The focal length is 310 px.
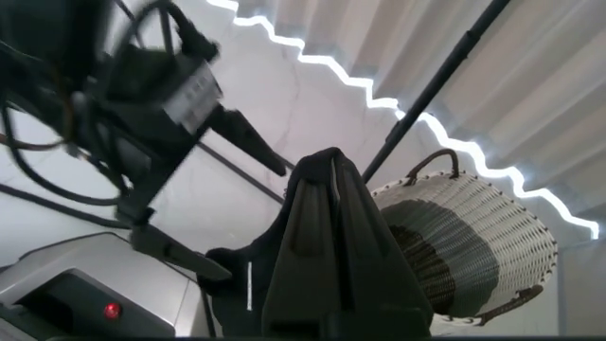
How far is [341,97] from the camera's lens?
1.406 metres

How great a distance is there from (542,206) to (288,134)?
114.0 cm

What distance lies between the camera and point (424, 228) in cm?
92.3

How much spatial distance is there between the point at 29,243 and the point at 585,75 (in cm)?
172.8

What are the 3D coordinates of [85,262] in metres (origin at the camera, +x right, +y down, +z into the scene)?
(-0.434, 0.183, 0.607)

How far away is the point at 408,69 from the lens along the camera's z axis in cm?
128.1

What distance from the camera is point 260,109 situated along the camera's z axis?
127.5cm

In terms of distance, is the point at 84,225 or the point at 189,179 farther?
the point at 189,179

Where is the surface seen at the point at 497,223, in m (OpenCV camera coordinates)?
(0.508, 0.132, 0.784)

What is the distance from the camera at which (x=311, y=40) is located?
55.36 inches

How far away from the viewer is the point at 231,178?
3.558 feet

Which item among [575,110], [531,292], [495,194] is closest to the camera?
[531,292]

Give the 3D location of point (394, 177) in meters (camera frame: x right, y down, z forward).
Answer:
(0.377, 0.023, 1.243)

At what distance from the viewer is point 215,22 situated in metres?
1.466

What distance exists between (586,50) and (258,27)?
127.6 cm

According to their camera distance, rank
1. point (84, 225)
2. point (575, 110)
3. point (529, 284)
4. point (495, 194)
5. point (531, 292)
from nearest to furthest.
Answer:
1. point (531, 292)
2. point (529, 284)
3. point (495, 194)
4. point (84, 225)
5. point (575, 110)

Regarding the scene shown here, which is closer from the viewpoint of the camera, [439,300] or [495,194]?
[495,194]

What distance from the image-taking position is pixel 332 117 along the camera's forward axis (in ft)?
4.389

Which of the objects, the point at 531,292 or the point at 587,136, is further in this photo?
the point at 587,136

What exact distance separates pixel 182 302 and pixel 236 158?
60.4cm

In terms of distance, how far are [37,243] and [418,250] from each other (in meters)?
1.108

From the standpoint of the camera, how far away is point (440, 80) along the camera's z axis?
558 mm

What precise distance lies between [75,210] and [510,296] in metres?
1.134
